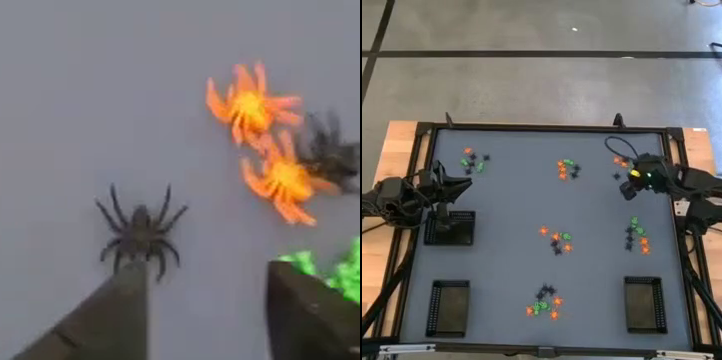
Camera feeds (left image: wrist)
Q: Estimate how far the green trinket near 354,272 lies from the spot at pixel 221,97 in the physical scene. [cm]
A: 7.9 centimetres
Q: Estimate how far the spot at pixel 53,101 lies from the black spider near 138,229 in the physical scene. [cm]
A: 5.9 centimetres
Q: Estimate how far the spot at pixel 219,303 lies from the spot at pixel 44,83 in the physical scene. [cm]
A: 10.4 centimetres
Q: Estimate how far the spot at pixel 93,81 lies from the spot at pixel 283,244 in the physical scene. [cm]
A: 9.2 centimetres
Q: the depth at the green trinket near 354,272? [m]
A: 0.170 metres
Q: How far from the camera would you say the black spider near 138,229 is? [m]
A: 0.180 metres
